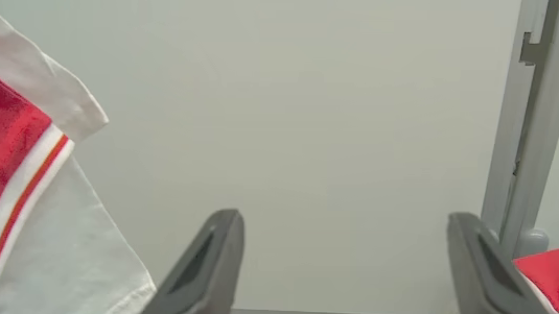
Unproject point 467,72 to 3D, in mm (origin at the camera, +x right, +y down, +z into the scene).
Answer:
(229, -102, 615)

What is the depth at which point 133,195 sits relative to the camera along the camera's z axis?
73.0 cm

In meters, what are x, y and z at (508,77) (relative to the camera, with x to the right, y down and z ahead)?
(0.279, -0.097, 0.611)

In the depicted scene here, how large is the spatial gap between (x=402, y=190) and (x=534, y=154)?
0.175 metres

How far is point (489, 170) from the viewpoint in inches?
25.72

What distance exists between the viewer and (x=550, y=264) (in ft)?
1.232

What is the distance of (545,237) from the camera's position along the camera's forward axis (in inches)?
26.27

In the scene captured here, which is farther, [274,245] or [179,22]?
[274,245]

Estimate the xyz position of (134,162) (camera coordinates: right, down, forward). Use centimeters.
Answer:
(-19.3, 0.9, 71.2)

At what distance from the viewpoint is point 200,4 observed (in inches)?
24.77

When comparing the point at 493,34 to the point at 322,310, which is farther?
the point at 322,310

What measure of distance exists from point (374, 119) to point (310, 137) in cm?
8.5

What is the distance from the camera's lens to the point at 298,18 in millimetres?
621

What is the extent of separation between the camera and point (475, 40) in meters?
0.601

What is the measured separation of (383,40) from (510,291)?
567 millimetres

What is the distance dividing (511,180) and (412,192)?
0.133 meters

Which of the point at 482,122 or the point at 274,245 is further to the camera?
the point at 274,245

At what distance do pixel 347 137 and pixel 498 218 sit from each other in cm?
24.1

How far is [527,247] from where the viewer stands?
26.48 inches

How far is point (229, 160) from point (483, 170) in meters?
0.338

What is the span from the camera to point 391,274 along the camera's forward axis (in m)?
0.727
